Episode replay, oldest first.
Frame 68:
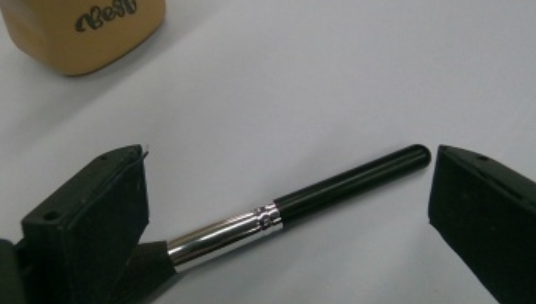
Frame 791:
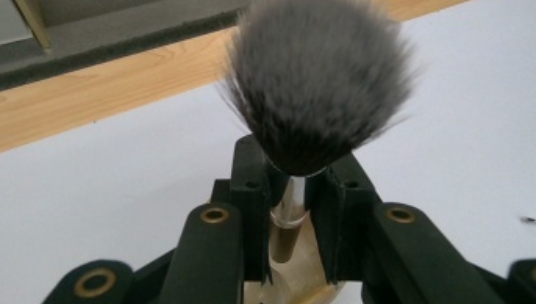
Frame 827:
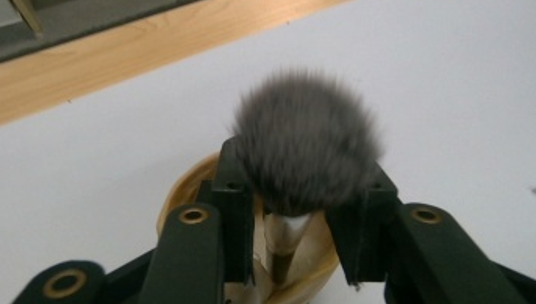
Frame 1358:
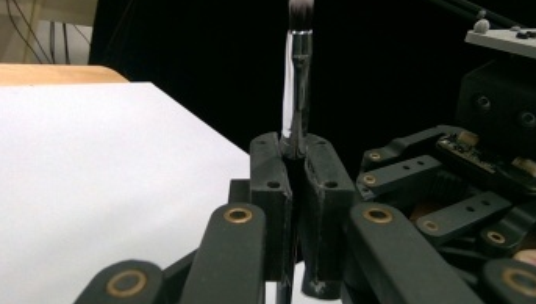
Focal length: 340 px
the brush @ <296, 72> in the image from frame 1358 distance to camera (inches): 3.4
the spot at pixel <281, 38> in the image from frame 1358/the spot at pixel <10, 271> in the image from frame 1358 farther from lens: spot at pixel <281, 38> in the image from frame 1358
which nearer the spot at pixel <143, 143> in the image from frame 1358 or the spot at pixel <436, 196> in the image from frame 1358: spot at pixel <436, 196> in the image from frame 1358
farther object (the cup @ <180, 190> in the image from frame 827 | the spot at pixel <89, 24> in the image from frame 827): spot at pixel <89, 24> in the image from frame 827
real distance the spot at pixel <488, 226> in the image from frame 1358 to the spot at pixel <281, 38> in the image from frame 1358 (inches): 43.7
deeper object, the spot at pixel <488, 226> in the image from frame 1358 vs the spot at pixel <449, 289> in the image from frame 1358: spot at pixel <488, 226> in the image from frame 1358
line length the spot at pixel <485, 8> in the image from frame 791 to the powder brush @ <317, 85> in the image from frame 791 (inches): 18.6
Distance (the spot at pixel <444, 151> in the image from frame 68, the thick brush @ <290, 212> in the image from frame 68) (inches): 2.7
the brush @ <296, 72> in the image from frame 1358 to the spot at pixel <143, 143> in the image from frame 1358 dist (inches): 14.2
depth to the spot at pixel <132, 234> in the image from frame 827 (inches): 8.1
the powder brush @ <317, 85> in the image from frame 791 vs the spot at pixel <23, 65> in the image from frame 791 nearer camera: powder brush @ <317, 85> in the image from frame 791
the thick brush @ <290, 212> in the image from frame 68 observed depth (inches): 5.6
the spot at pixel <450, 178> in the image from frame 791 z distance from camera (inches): 10.8
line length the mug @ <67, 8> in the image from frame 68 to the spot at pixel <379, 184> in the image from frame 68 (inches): 6.3
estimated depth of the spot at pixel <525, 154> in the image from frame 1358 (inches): 6.3
